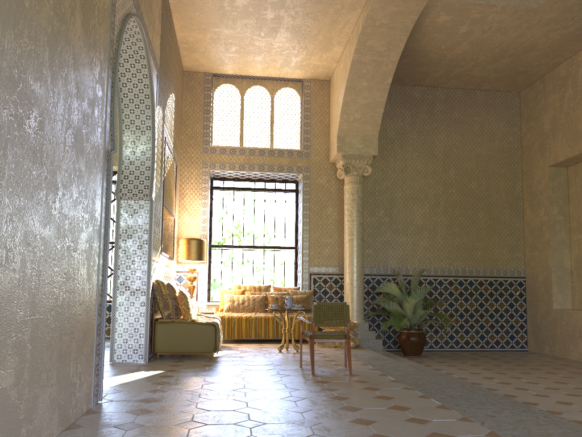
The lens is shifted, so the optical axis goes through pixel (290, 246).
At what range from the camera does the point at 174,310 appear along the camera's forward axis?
10.2m

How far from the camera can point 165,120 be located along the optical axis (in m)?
11.5

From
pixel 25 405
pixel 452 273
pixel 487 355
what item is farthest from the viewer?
pixel 452 273

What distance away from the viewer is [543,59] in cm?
1417

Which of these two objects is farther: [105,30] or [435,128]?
[435,128]

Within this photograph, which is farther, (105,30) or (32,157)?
(105,30)

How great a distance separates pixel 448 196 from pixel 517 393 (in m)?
8.18

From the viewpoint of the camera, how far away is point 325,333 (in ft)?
29.2

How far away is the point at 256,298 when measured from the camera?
14126mm

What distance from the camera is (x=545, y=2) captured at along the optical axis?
11426 millimetres

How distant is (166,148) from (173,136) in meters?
1.27

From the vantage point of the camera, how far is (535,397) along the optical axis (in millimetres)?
8569

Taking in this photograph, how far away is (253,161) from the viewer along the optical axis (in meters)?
15.2

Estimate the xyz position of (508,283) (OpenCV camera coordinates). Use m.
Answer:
(6.84, 1.15, 15.84)

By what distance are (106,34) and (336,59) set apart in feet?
30.8

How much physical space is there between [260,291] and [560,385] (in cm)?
794

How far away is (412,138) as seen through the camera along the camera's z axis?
1590cm

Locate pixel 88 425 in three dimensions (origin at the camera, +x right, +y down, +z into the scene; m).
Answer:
(-2.03, 1.80, 5.05)

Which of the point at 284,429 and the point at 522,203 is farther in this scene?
the point at 522,203

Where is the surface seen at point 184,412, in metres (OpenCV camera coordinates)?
(-1.20, 1.86, 5.66)

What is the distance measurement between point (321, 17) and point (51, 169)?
31.5 ft

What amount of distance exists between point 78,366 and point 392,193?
1204cm

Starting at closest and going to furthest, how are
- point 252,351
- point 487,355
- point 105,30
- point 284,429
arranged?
point 284,429, point 105,30, point 252,351, point 487,355
